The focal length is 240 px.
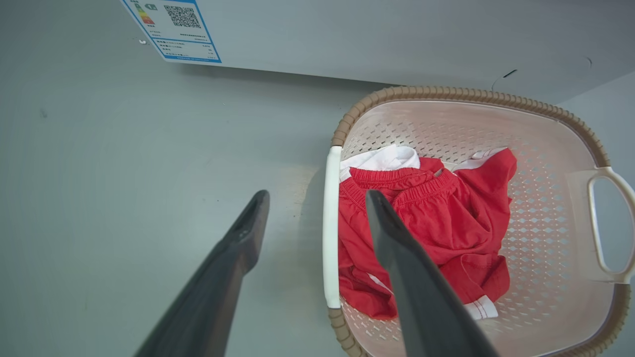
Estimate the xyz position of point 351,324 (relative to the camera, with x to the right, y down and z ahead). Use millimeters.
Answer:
(28, 114, 201)

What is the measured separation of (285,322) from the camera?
29.6cm

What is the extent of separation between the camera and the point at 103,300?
0.874 feet

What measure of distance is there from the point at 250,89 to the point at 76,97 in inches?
8.79

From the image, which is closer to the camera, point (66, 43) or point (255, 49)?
point (255, 49)

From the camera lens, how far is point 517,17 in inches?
8.71

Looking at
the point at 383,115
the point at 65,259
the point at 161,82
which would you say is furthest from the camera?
the point at 161,82

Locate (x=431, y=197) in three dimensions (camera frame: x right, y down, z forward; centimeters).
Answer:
(12.8, 0.9, 26.9)

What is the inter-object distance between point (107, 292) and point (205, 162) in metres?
0.192

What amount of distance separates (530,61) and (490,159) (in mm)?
129

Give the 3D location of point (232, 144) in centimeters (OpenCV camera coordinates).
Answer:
(-11.7, -6.2, 32.3)

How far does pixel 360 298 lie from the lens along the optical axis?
9.99 inches

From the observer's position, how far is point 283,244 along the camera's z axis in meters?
0.310

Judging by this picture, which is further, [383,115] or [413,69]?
[413,69]

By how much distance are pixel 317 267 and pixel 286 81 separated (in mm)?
272

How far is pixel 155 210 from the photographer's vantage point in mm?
291

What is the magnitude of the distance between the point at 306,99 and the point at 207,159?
164 millimetres

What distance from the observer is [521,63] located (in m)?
0.286

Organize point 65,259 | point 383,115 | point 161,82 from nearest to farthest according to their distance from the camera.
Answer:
point 383,115, point 65,259, point 161,82

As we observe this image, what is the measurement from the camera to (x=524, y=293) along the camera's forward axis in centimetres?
27.5

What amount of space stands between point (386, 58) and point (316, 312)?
32.7 cm

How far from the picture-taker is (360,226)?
0.263m
